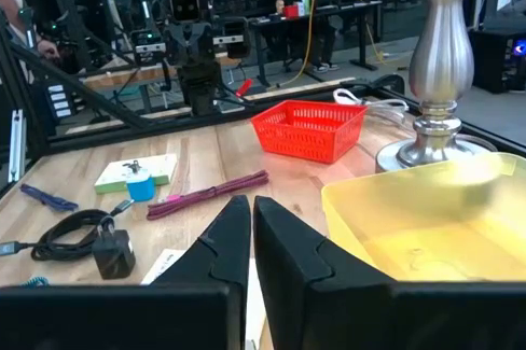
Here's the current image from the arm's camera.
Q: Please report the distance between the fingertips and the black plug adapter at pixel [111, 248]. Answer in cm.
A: 26.7 cm
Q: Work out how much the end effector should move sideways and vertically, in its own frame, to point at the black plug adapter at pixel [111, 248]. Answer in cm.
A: 11.8 cm left, then 14.6 cm down
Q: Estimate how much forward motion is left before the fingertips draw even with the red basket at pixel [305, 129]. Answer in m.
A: 0.384 m
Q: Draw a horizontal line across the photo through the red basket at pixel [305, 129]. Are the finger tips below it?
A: yes
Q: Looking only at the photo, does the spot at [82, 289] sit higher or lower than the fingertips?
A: lower
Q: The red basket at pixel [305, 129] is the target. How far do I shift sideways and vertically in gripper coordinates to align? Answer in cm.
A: 10.7 cm right, then 8.3 cm down
